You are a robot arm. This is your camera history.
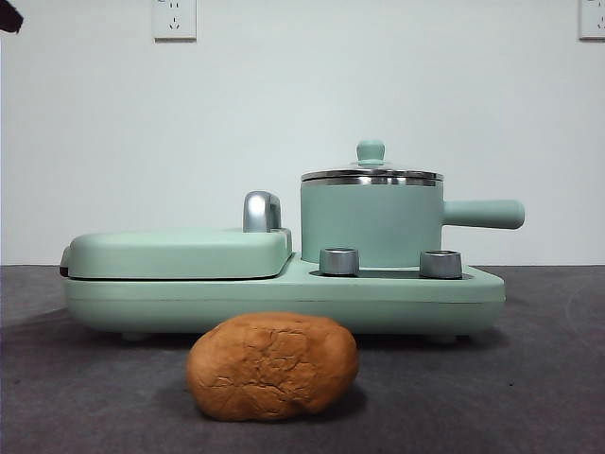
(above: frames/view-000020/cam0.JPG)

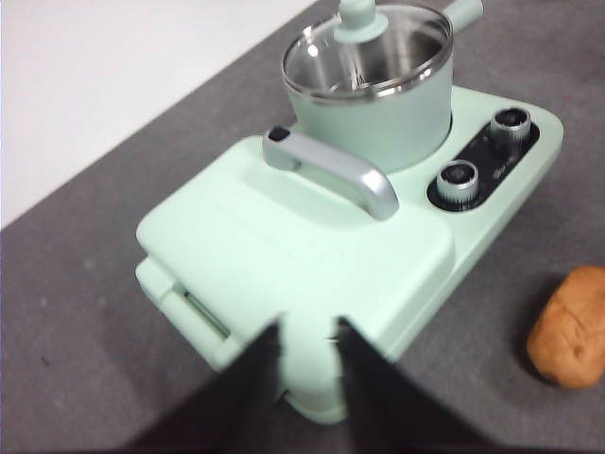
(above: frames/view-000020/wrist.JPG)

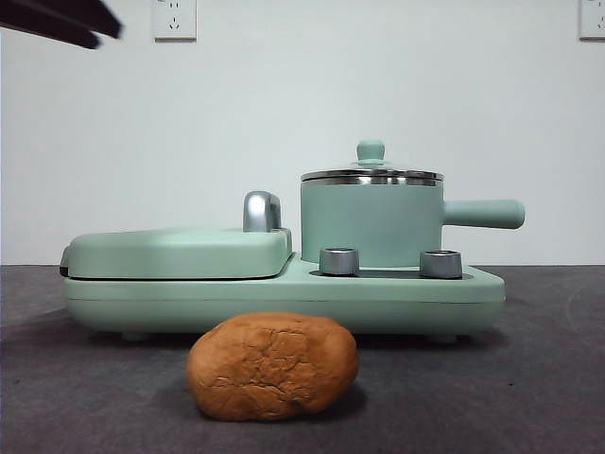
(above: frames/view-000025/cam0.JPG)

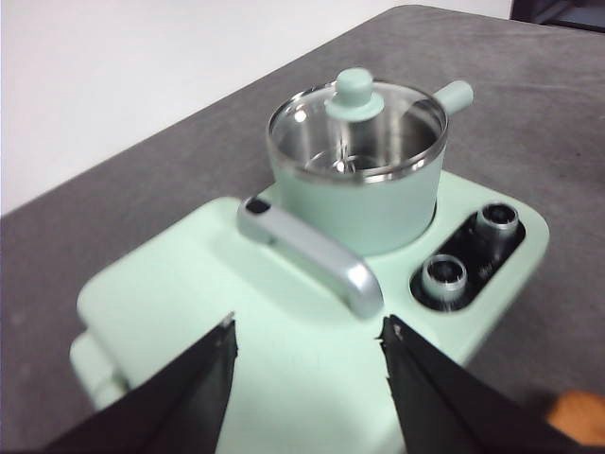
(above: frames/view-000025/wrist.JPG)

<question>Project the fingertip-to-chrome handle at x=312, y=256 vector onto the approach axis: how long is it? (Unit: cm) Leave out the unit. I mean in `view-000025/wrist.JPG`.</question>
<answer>16.6</answer>
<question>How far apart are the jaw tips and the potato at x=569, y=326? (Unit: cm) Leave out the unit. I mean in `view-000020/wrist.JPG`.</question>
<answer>23.6</answer>
